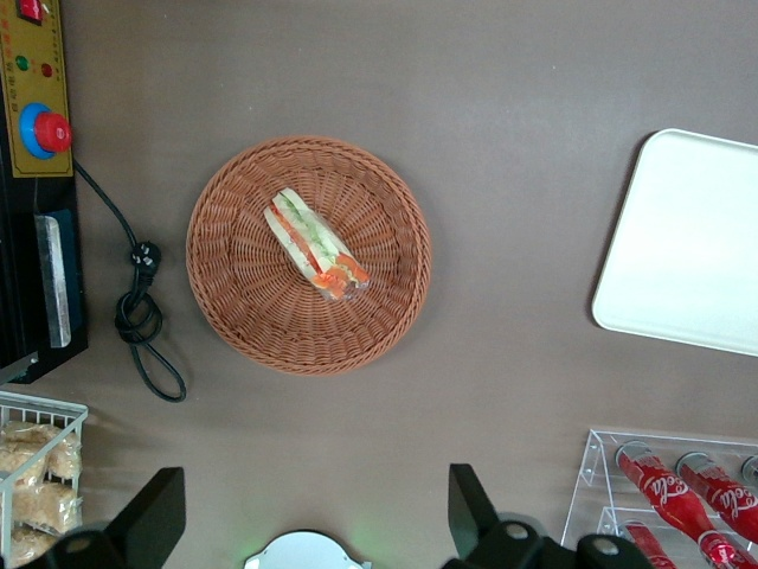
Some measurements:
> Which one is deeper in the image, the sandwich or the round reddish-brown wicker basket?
the round reddish-brown wicker basket
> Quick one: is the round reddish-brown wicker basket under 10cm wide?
no
